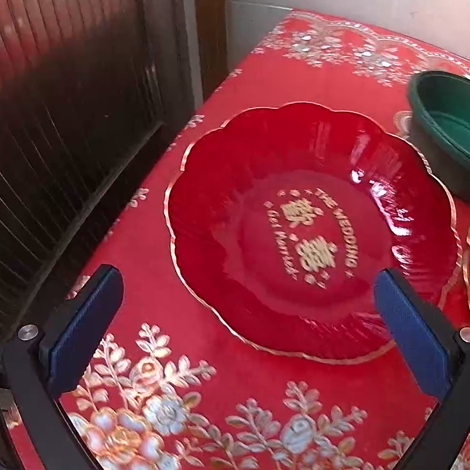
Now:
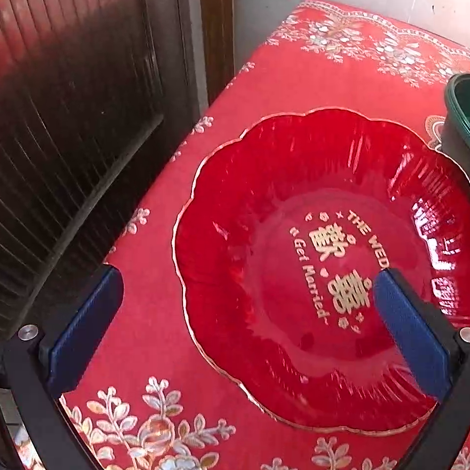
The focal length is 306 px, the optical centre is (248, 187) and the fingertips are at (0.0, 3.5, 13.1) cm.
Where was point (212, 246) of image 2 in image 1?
[199, 213]
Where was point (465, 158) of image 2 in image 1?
[425, 144]
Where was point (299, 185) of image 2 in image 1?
[273, 166]
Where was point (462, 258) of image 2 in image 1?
[418, 225]
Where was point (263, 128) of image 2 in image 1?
[241, 119]
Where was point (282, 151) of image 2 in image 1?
[258, 137]
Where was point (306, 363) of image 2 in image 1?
[278, 309]
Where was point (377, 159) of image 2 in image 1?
[341, 144]
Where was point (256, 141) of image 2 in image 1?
[235, 129]
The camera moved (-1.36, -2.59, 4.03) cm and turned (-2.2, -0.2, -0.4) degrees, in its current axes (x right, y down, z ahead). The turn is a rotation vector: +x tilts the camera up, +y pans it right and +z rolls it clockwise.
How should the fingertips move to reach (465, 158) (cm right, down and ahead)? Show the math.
Match in image 1: (425, 144)
Lens distortion: too large to triangulate
Estimated depth ~ 20.3 cm
Right of the camera ~ 17.7 cm
Down from the camera ~ -2.4 cm
Offset = (right, down, depth) - fingertips = (17.7, -2.4, 20.3) - (0.0, 3.5, 13.1) = (17.7, -5.9, 7.2) cm
Between the fingers? no
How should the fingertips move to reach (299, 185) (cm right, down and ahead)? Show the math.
Match in image 1: (273, 166)
Lens distortion: small
Corrected for the turn = (273, 166) rotated by (2.2, 0.2, 0.4) degrees = (274, 154)
Shift in y = 154 - 185 = -31 px
Pixels from centre = 154 - 187 = -33 px
Depth = (focal length * move down - pixels from centre * move ahead) / shift = (306 * (-2.59) - (-33) * 4.03) / (-31) = (-792.54 - (-132.99)) / (-31) = -659.55 / (-31) = 21.3 cm
Right of the camera = (x - centre x) * depth / focal length = (299 - 248) * 21.3 / 306 = 3.5 cm
Down from the camera = (y - centre y) * depth / focal length = (185 - 187) * 21.3 / 306 = -0.1 cm
Offset = (right, down, depth) - fingertips = (3.5, -0.1, 21.3) - (0.0, 3.5, 13.1) = (3.5, -3.6, 8.2) cm
Between the fingers? no
